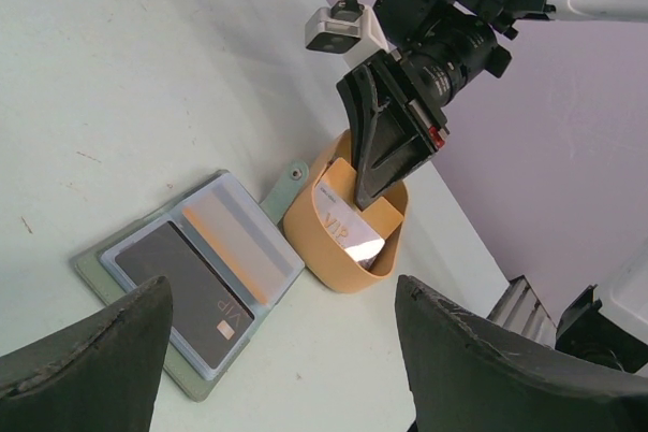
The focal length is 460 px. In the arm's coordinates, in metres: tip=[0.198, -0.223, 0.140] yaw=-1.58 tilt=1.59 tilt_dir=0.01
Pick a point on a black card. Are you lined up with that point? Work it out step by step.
Black card: pixel (210, 318)
Spot straight below the gripper: (106, 404)
Error right in the picture ≈ 0.044 m
Error up in the picture ≈ 0.059 m
Picture right, in the arm's axes = (cos(yaw), sin(yaw)) = (cos(-1.58), sin(-1.58)) = (-0.009, -1.000)
Picture up, in the arm's axes = (-sin(yaw), cos(yaw)) = (1.000, -0.009)
Move = error right × picture right + error up × picture up = 0.044 × (-0.009, -1.000) + 0.059 × (1.000, -0.009) = (0.059, -0.045) m
Target = tip + move = (0.198, -0.223) + (0.059, -0.045) = (0.257, -0.268) m
Distance to move = √(0.059² + (-0.045)²) = 0.074 m
Lined up (within 0.02 m)? 0.074 ≥ 0.02, so no
